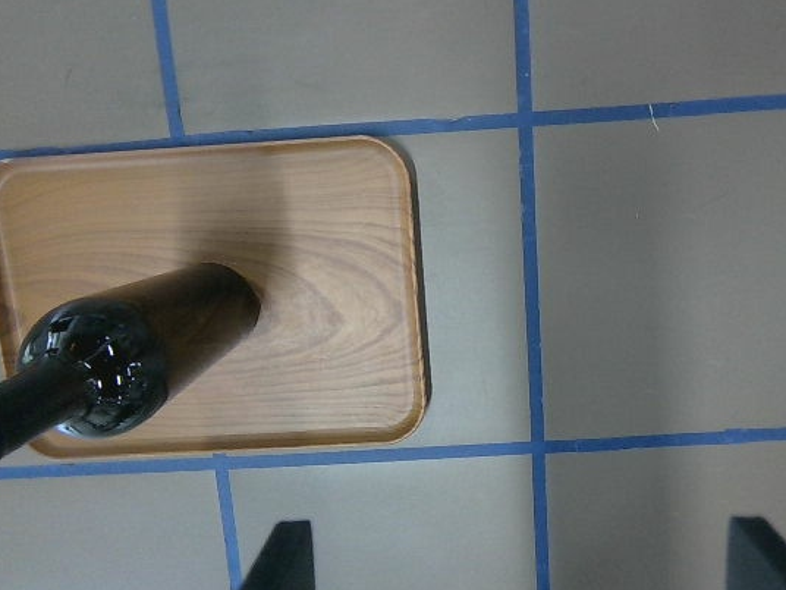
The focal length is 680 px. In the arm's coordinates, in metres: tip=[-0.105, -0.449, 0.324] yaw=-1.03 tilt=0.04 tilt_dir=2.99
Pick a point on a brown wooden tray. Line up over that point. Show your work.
Brown wooden tray: pixel (310, 216)
Where the gripper would land: (493, 306)
Gap right in the image ≈ -0.129 m
Gap up in the image ≈ 0.067 m
Image right, in the arm's axes = (cos(yaw), sin(yaw)) = (cos(-1.03), sin(-1.03)) = (0.515, -0.857)
Image up, in the arm's axes = (-sin(yaw), cos(yaw)) = (0.857, 0.515)
Move = gap right · image right + gap up · image up = -0.129 · (0.515, -0.857) + 0.067 · (0.857, 0.515) = (-0.009, 0.145) m
Target = tip + move = (-0.105, -0.449) + (-0.009, 0.145) = (-0.114, -0.304) m
Distance to move = √((-0.009)² + 0.145²) = 0.145 m
Lined up before the move (within 0.02 m)? 0.145 ≥ 0.02, so no
